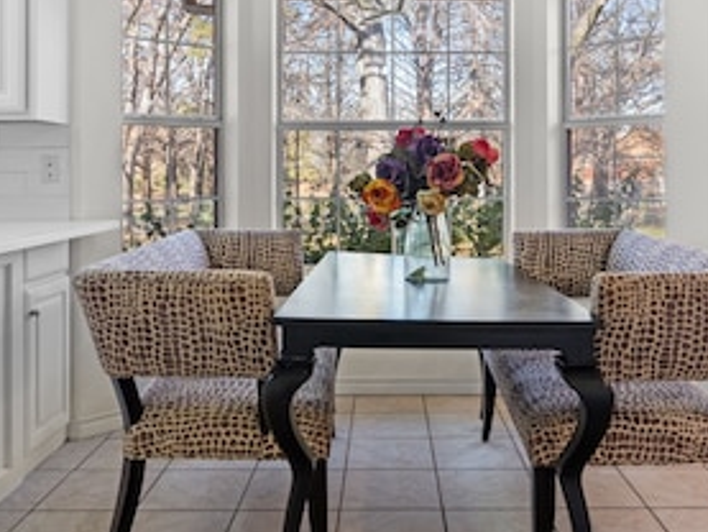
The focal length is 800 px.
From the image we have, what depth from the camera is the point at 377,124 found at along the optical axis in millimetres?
3888

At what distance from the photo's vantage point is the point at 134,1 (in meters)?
3.52

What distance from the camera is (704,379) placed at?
1.86 m

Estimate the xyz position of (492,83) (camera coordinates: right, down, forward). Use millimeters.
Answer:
(687, -911, 3865)

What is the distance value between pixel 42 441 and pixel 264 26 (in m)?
2.04

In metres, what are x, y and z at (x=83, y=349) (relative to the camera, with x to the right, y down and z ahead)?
(-1.10, 0.32, 3.41)

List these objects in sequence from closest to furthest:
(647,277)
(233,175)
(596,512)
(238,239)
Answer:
(647,277) → (596,512) → (238,239) → (233,175)

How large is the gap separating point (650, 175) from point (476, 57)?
101 cm

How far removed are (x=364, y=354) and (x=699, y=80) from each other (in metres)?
1.94

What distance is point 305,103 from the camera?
389 cm

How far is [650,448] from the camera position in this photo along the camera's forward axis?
1946mm

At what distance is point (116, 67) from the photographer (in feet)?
11.2

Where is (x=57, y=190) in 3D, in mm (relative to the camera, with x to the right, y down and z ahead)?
(-1215, -324, 3356)

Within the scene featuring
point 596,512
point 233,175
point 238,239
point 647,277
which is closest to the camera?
point 647,277

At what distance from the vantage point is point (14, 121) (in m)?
3.13

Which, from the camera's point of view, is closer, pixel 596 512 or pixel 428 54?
pixel 596 512

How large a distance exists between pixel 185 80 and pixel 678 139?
2244mm

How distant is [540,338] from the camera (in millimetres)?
1808

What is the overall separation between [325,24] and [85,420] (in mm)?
2073

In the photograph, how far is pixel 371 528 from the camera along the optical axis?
2.54m

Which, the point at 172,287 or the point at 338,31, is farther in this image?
the point at 338,31

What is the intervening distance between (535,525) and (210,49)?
2695 mm
